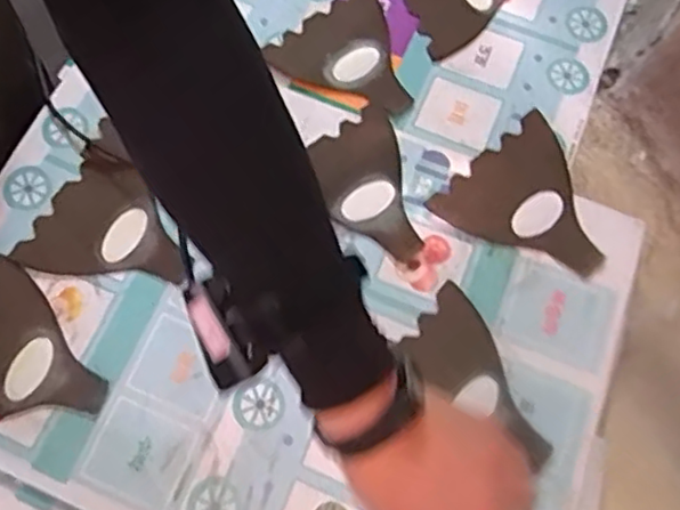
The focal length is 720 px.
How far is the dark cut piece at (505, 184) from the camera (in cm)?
61.4
